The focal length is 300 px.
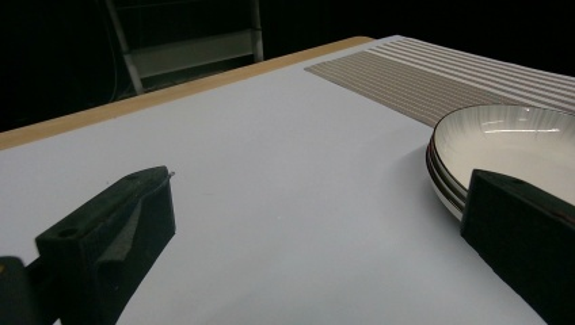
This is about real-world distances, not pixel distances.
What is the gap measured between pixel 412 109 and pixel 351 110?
0.082 meters

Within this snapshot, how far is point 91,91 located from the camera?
147.1cm

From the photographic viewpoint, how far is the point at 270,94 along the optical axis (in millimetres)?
434

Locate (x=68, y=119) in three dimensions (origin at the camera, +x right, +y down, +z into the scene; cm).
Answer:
(-31.3, -6.2, 41.6)

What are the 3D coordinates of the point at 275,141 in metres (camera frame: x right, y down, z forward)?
(-0.014, -0.025, 0.338)

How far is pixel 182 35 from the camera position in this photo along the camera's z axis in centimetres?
158.9

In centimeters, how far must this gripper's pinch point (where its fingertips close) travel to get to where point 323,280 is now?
11.8

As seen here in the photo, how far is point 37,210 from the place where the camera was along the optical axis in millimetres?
257

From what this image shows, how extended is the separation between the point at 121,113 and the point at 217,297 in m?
0.336

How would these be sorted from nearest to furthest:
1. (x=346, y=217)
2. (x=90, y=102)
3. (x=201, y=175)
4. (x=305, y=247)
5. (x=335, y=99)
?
(x=305, y=247) → (x=346, y=217) → (x=201, y=175) → (x=335, y=99) → (x=90, y=102)

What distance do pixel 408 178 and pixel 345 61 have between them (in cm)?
31.3

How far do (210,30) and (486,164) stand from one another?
1685mm

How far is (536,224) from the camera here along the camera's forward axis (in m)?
0.066

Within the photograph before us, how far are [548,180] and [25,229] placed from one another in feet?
1.497

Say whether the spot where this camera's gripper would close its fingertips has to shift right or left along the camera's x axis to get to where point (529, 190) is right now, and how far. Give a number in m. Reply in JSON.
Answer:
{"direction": "right", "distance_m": 0.052}

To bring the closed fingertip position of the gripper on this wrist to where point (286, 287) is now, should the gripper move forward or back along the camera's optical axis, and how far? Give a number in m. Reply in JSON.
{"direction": "forward", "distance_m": 0.086}

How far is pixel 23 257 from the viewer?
218 mm

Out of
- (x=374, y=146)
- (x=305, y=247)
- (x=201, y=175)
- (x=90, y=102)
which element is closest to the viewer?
(x=305, y=247)

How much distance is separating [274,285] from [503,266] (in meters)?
0.152

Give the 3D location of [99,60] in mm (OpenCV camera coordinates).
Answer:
(-922, -504, 1431)

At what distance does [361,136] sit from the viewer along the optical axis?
0.345 m

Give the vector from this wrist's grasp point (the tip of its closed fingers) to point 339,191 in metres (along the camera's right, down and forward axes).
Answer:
(0.038, 0.019, 0.160)

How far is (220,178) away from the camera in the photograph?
29.0cm

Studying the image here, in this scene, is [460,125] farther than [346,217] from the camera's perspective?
Yes

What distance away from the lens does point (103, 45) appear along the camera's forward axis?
1.410 m

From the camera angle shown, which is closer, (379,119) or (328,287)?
(328,287)

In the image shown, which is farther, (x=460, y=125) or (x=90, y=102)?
(x=90, y=102)
